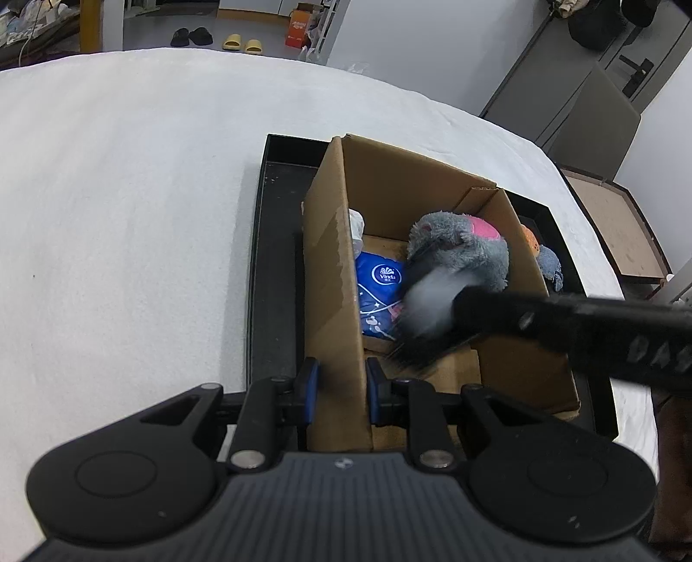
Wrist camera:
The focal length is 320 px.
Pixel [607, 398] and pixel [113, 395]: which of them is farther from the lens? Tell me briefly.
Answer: Pixel [607, 398] is further.
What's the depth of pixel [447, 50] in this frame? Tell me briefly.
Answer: Somewhere near 122.1 cm.
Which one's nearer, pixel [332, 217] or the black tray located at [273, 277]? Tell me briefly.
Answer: Pixel [332, 217] is nearer.
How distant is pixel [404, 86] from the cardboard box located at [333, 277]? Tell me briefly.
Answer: It's about 166.7 cm.
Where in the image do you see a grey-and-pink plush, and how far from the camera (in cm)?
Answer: [467, 251], 21.6 cm
